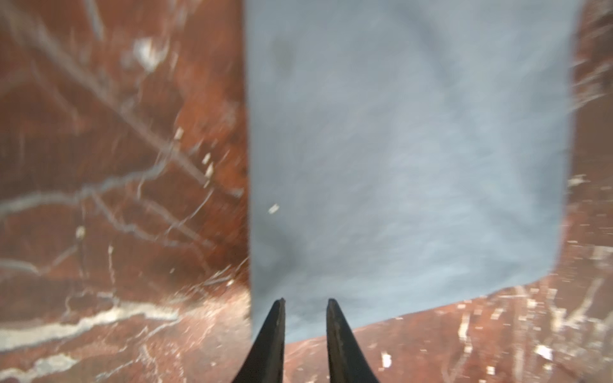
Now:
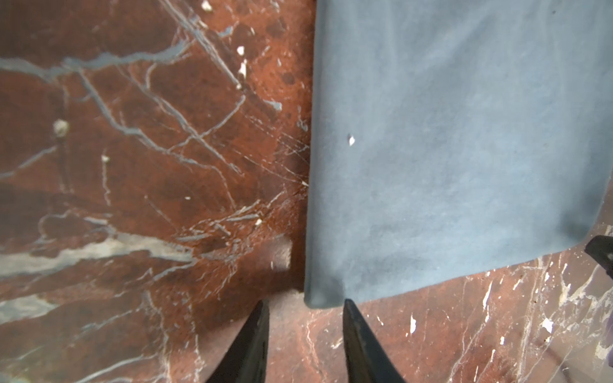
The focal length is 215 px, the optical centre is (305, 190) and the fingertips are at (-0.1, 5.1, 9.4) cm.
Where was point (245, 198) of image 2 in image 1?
[217, 265]
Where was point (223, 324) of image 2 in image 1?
[206, 367]
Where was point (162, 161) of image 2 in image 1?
[151, 246]
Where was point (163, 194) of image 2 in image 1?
[153, 270]
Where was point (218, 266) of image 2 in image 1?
[199, 320]
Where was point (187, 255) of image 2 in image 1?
[174, 314]
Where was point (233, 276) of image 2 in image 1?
[212, 328]
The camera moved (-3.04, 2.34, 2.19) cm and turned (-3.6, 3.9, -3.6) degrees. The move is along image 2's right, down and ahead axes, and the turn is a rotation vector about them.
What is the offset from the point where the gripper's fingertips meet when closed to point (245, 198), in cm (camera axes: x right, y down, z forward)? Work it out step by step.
In image 1: (217, 265)
Lens distortion: small
With the camera's turn undone = (217, 265) rotated by (3.6, -3.9, 3.6) degrees = (197, 246)
Disparity in x = 197 - 245 = -48 px
Pixels from centre = 197 - 305 = -108 px
Depth = (focal length * move right - pixels from centre * move ahead) / disparity = (215 * (-3.04) - (-108) * 2.19) / (-48) = (-653.6 - (-236.52)) / (-48) = -417.08 / (-48) = 8.7 cm
Right of the camera = (x - centre x) * depth / focal length = (245 - 305) * 8.7 / 215 = -2.4 cm
Down from the camera = (y - centre y) * depth / focal length = (198 - 190) * 8.7 / 215 = 0.3 cm
Offset = (right, down, depth) - fingertips = (-2.4, 0.3, 8.7) - (-0.1, 5.1, 9.4) = (-2.3, -4.8, -0.7) cm
Would the fingertips close on that exact spot? no
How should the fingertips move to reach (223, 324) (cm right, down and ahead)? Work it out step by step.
In image 1: (206, 367)
Lens distortion: small
With the camera's turn undone = (206, 367) rotated by (3.6, -3.9, 3.6) degrees = (182, 344)
Disparity in x = 182 - 223 = -41 px
Pixels from centre = 182 - 305 = -123 px
Depth = (focal length * move right - pixels from centre * move ahead) / disparity = (215 * (-3.04) - (-123) * 2.19) / (-41) = (-653.6 - (-269.37)) / (-41) = -384.23 / (-41) = 9.4 cm
Right of the camera ≈ -3.6 cm
Down from the camera ≈ 5.5 cm
Offset = (right, down, depth) - fingertips = (-3.6, 5.5, 9.4) - (-0.1, 5.1, 9.4) = (-3.5, 0.4, 0.0) cm
Would the fingertips close on that exact spot? maybe
